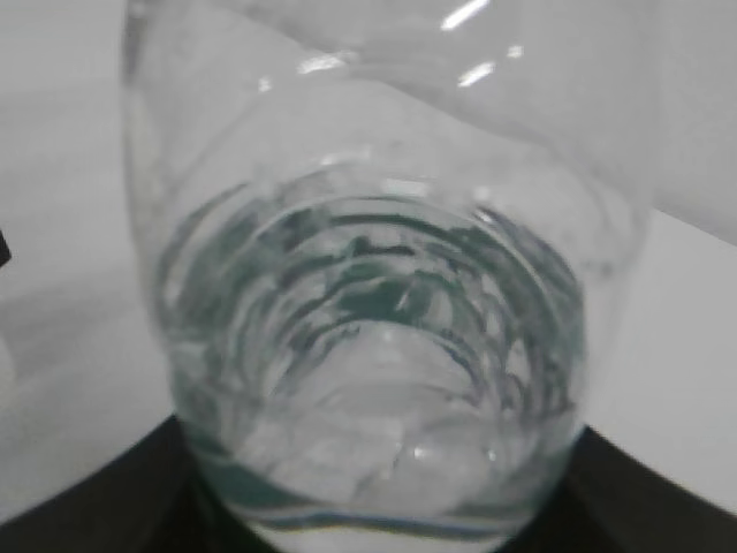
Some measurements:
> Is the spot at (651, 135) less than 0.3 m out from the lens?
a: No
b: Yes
a: No
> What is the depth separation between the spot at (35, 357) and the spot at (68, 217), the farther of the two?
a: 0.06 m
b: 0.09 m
b: 0.09 m
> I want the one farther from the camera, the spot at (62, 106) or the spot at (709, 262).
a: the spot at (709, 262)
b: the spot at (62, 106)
b: the spot at (62, 106)
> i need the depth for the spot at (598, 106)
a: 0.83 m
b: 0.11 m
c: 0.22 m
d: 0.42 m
d: 0.42 m
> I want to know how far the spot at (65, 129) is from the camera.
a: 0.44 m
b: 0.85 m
a: 0.44 m
